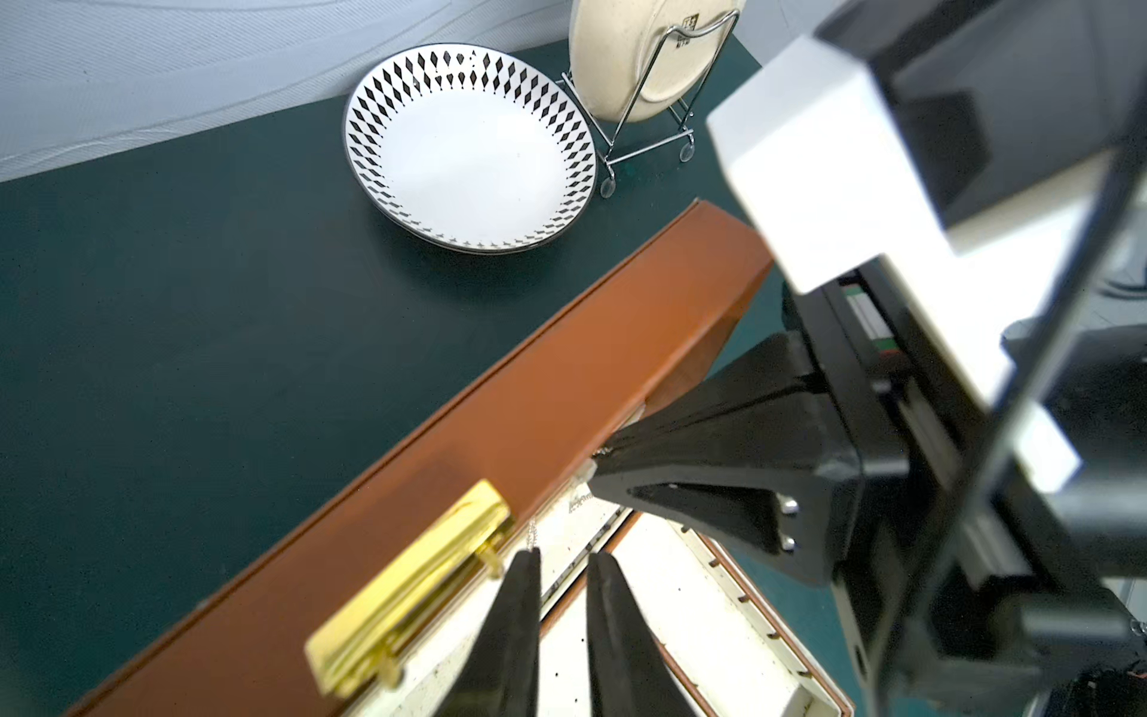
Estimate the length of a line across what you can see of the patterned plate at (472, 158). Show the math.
True span ≈ 17.9 cm
Edges: (347, 106), (592, 190)
Apparent span = √((592 - 347)² + (190 - 106)²) = 259 px
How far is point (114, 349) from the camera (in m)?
0.220
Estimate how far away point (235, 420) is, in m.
0.224
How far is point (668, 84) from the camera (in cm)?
32.4
